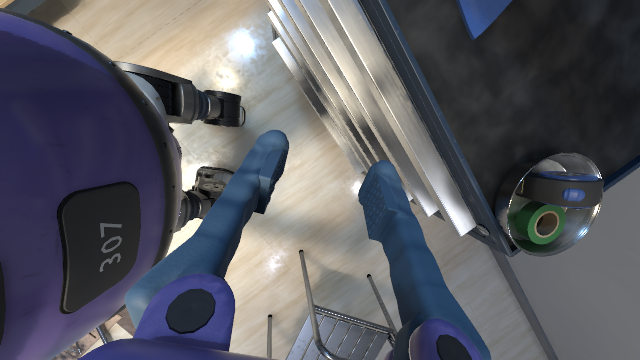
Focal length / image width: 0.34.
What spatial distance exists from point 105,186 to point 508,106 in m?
0.491

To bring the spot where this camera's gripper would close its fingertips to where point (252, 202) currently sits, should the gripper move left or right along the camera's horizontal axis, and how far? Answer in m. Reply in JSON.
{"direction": "left", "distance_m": 0.030}

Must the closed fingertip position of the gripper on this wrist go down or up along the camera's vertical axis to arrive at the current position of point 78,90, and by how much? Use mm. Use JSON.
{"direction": "up", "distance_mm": 79}

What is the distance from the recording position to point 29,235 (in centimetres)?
16.9

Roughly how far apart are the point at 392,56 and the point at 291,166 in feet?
3.246

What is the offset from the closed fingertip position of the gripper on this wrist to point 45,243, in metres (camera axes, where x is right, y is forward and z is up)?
(-0.214, 0.043, -0.055)

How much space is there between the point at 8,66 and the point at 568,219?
26.26 inches

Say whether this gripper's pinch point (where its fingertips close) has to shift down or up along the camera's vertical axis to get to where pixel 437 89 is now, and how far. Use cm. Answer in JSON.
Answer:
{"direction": "up", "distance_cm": 11.2}

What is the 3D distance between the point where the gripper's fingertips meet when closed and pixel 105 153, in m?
0.233

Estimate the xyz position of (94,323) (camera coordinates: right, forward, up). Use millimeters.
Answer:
(-258, 266, -164)

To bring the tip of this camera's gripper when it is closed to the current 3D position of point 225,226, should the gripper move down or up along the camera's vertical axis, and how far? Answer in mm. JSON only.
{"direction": "down", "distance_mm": 21}

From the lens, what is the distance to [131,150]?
25.8cm

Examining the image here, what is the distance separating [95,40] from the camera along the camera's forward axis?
3.357ft

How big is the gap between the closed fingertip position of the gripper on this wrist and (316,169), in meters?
1.149

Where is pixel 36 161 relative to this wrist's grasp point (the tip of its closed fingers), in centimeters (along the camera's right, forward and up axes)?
(-21.7, 4.0, 0.7)

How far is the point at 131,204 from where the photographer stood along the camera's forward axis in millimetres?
251

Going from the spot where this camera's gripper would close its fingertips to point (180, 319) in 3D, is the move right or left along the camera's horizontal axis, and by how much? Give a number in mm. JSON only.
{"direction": "left", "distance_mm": 32}

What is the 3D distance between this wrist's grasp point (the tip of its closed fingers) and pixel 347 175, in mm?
1190

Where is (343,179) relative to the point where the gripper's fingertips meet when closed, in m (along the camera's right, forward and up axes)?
(0.130, 1.181, -0.004)

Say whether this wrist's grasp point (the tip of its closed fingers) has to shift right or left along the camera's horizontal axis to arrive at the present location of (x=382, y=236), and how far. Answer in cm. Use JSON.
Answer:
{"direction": "right", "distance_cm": 2.6}
